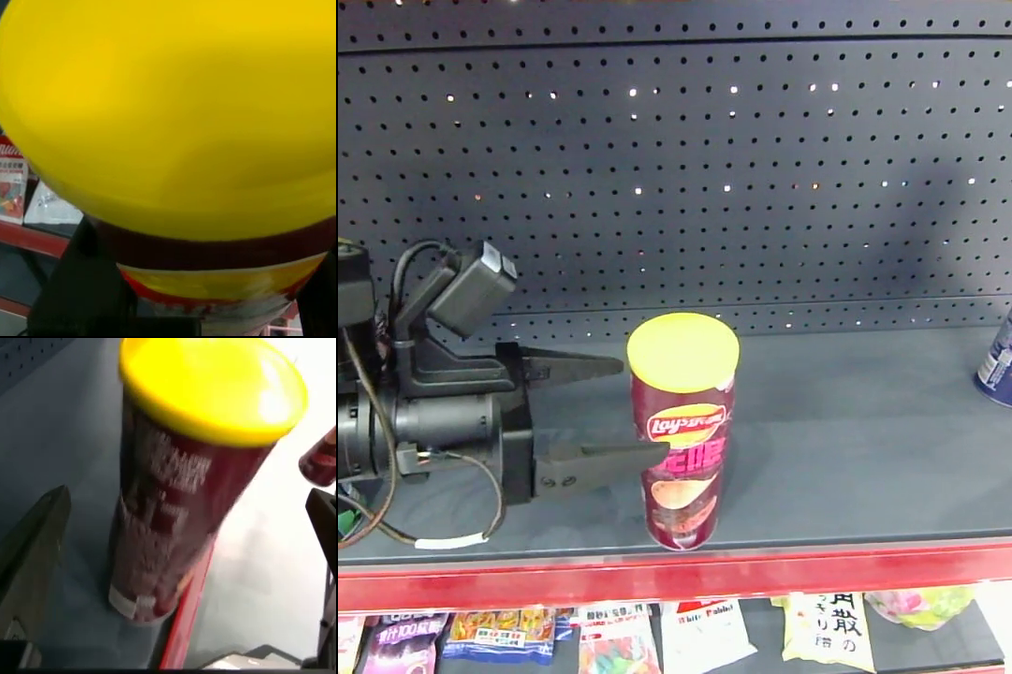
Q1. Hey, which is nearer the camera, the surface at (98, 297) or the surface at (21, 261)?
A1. The surface at (98, 297) is closest.

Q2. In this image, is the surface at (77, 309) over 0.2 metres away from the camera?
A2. no

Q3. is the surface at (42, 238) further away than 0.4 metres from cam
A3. yes

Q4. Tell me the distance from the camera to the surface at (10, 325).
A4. Maybe 1.007 metres.

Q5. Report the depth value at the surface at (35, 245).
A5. It's roughly 0.675 metres from the lens.

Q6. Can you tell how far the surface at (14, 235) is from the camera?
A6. 0.671 metres or so.

